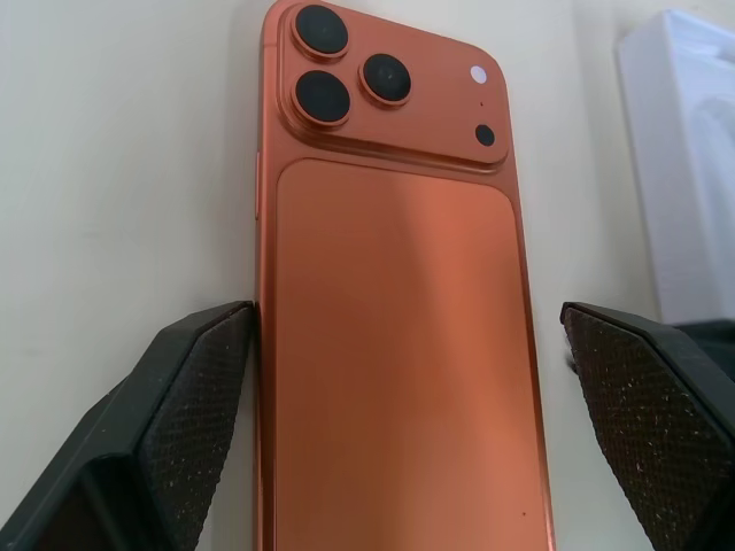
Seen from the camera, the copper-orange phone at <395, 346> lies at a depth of 0.10 meters.
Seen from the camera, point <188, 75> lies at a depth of 0.11 meters.
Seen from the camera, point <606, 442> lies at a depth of 0.08 meters.
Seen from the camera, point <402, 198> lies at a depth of 0.11 meters.
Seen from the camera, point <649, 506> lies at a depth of 0.07 meters.
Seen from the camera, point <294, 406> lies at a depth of 0.09 meters.
